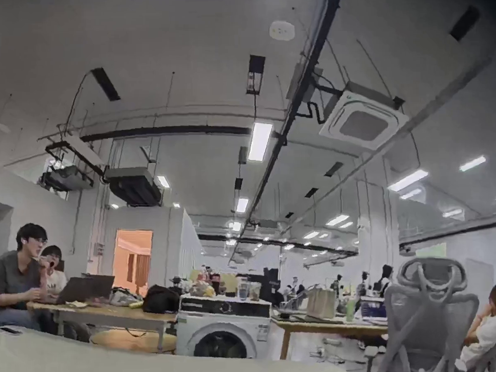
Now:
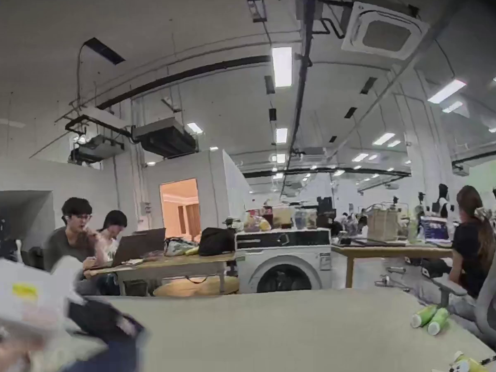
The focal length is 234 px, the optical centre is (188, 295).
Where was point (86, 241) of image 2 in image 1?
[35, 271]
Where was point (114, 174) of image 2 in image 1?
[77, 208]
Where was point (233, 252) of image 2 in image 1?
[176, 312]
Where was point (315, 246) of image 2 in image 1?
[255, 318]
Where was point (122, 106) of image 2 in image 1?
[103, 144]
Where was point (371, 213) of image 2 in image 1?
[312, 292]
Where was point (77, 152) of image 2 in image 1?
[49, 176]
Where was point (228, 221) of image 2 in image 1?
[176, 279]
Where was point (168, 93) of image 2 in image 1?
[149, 142]
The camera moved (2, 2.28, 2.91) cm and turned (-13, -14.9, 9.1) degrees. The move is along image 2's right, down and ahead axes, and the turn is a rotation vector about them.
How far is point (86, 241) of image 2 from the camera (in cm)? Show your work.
Match in image 1: (35, 271)
Lens distortion: too large to triangulate
Depth ≈ 167.0 cm
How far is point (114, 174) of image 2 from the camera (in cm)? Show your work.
Match in image 1: (77, 208)
Lens distortion: too large to triangulate
Depth ≈ 583.0 cm
